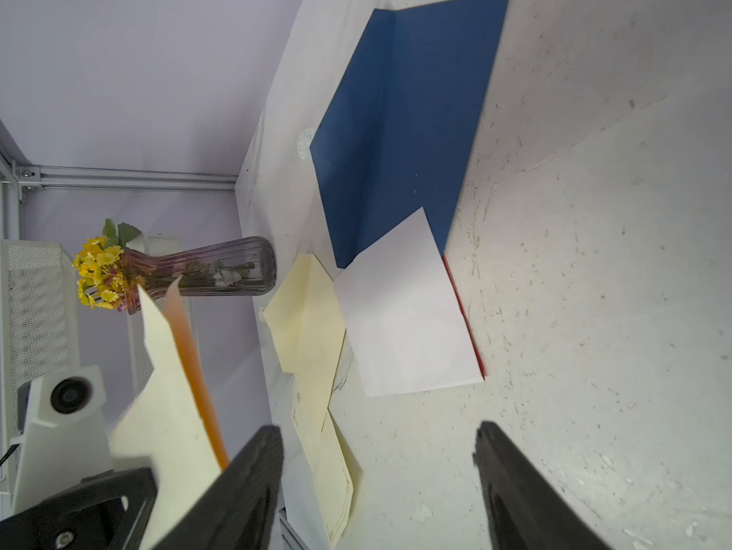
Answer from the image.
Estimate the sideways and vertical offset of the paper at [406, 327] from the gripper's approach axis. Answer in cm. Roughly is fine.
3 cm right and 9 cm down
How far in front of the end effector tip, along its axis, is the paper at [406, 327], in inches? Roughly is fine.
roughly 6 in
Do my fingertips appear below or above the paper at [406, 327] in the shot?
below
